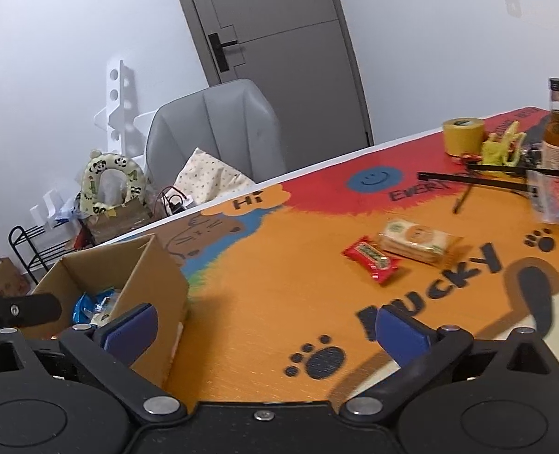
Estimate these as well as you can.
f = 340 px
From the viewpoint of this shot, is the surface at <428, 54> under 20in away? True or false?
false
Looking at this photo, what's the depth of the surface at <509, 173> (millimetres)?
Maybe 441mm.
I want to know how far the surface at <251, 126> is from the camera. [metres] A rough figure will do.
Roughly 1.12m from the viewpoint.
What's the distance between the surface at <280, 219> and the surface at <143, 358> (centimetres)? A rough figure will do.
They're about 31cm apart.
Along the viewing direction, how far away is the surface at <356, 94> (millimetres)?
It's about 2028mm away.
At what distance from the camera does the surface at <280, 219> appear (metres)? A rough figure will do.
0.52m, roughly.
